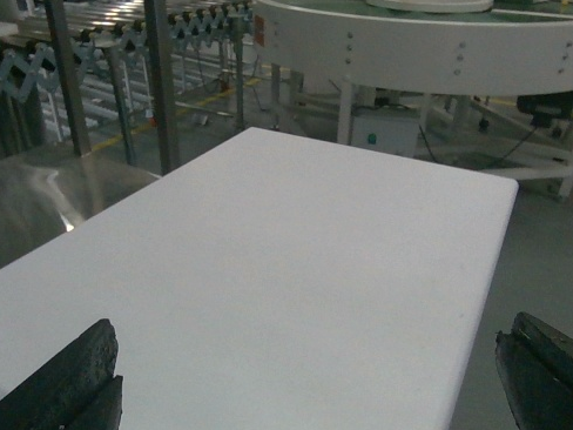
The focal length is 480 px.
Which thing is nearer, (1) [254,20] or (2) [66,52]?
(2) [66,52]

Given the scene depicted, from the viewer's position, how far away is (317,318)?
0.47 meters

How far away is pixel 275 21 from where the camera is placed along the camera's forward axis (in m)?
1.94

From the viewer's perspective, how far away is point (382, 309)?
48.5 cm

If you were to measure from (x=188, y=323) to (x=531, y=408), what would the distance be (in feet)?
1.31

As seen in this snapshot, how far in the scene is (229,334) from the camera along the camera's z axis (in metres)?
0.45

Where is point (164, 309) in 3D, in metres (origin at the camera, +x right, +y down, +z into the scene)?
(-0.124, 0.097, 0.479)

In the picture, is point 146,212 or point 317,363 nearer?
point 317,363

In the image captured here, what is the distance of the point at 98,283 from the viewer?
512 millimetres

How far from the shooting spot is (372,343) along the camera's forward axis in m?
0.44

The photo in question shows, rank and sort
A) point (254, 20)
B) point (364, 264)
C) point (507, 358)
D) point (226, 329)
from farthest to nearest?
point (254, 20)
point (364, 264)
point (226, 329)
point (507, 358)

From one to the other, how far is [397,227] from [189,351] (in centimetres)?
32.5

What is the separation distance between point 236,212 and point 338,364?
298 millimetres

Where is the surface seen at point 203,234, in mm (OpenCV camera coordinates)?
(-106, 25, 606)

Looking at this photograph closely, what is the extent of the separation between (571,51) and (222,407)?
183.7 cm

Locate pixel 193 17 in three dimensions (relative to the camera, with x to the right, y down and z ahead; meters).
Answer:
(-0.432, -0.918, 2.189)

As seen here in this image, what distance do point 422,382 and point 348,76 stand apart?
152.7 cm

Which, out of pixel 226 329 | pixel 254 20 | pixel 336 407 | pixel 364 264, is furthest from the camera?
pixel 254 20

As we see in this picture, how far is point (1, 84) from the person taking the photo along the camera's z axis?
4.760 ft

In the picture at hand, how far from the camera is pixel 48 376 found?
0.259 ft

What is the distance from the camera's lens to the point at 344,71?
1.77 metres

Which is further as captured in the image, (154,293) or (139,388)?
(154,293)
